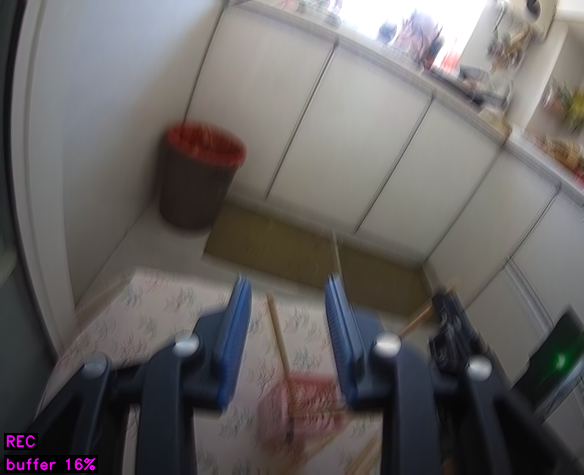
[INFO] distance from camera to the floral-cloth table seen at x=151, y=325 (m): 0.420
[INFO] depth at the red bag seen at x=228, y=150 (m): 1.006
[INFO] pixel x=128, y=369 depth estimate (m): 0.072
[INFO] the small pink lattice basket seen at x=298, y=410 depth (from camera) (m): 0.315
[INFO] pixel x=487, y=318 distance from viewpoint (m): 0.911
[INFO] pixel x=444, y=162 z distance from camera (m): 1.101
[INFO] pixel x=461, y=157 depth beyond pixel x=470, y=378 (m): 1.021
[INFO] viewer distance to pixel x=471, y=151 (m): 1.067
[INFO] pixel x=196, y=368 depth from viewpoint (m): 0.074
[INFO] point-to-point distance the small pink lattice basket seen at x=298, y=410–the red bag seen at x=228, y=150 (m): 0.879
